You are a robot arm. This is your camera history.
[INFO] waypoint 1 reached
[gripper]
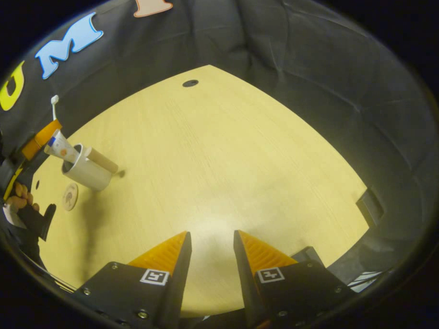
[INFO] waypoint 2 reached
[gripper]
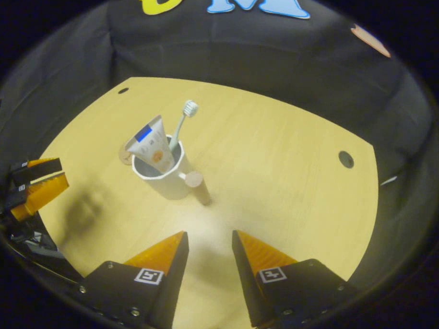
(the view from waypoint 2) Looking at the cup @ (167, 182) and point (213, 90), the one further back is point (213, 90).
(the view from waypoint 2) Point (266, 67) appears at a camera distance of 41.2 centimeters.
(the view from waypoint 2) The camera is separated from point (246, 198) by 26.7 centimeters.
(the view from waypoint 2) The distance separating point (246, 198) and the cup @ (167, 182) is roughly 14.5 centimeters.
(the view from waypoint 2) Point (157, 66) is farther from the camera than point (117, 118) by 16.1 centimeters.
